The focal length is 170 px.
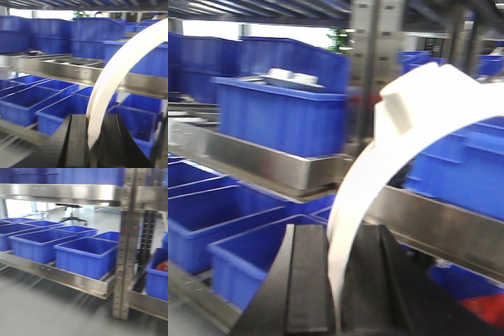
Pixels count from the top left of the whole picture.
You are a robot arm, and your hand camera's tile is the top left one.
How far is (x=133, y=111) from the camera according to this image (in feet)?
4.10

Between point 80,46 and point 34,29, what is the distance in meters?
1.15

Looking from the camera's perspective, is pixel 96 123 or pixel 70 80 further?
pixel 70 80

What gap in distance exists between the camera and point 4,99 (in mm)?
1677

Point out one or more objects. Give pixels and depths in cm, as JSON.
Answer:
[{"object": "pipe", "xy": [122, 63], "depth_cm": 8.2}]

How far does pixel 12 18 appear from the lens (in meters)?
2.18

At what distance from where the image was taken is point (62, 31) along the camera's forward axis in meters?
2.01

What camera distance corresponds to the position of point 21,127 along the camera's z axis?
4.532 ft

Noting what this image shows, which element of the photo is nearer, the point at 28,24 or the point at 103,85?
the point at 103,85

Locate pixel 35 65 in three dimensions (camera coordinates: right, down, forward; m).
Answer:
(-0.299, -0.115, 1.074)

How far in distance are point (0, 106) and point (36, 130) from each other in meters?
0.42

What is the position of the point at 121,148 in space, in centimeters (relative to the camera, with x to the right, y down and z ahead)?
(1.7, 2.8, 7.8)

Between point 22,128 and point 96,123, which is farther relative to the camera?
point 22,128

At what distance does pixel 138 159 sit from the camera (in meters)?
0.07

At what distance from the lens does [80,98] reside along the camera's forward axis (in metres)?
1.71

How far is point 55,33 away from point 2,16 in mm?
696

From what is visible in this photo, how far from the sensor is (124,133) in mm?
90

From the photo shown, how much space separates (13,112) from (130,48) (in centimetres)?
155.0
